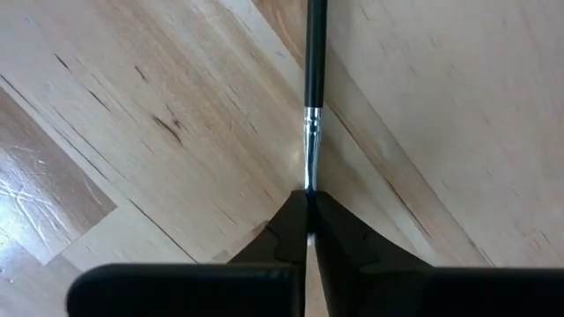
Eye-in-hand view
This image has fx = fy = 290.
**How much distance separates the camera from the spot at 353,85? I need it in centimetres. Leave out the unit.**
8.8

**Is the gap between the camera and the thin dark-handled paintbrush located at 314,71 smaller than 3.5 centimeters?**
no

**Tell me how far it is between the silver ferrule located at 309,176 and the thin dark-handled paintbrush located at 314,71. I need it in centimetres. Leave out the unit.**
3.3

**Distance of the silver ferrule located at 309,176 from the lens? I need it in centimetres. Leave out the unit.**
9.5

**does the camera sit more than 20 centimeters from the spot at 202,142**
no

